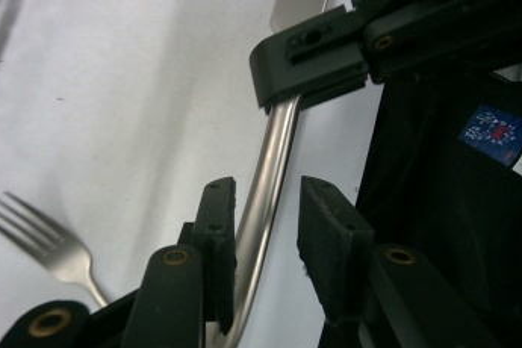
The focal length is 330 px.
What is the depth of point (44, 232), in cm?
18.9
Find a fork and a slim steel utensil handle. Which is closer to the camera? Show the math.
Fork: pixel (44, 242), depth ~ 18.8 cm
Slim steel utensil handle: pixel (277, 152), depth ~ 8.9 cm
Compare the depths: 8.9 < 18.8
Closer: slim steel utensil handle
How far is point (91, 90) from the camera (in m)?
0.200
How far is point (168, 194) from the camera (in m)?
0.203
